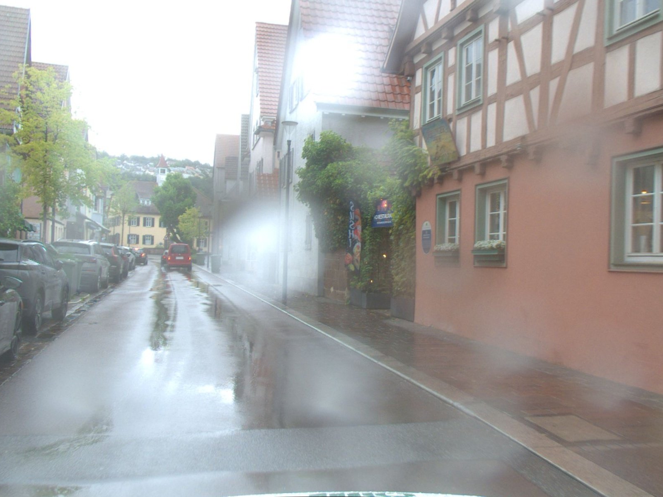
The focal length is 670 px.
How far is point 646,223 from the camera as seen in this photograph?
308 inches

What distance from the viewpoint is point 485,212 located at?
37.2 feet

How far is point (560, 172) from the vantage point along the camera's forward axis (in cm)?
914

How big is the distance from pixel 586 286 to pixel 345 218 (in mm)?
10213

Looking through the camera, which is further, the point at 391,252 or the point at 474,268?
the point at 391,252

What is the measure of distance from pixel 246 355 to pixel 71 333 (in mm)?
4065

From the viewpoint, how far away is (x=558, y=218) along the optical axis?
9.13m

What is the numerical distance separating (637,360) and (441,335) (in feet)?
14.0

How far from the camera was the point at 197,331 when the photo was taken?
473 inches

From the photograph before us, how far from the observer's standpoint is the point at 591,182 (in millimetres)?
8503

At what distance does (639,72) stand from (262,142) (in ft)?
104

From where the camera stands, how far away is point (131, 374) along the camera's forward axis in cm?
801

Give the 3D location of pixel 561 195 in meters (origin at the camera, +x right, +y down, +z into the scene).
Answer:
(3.12, -0.69, 9.12)

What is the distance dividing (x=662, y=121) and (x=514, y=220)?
3.10 m

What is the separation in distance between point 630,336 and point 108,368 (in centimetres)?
626

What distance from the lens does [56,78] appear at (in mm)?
18512

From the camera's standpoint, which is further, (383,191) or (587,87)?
(383,191)

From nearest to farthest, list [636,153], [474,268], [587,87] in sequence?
[636,153]
[587,87]
[474,268]

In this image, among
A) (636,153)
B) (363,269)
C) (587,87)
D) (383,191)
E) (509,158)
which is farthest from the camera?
(363,269)

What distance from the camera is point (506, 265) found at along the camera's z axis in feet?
33.8

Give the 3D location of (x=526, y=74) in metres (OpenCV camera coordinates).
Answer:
(2.86, -2.43, 9.80)

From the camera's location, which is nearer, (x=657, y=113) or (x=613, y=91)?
(x=657, y=113)

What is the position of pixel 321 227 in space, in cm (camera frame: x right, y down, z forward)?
(-29, -60, 1984)
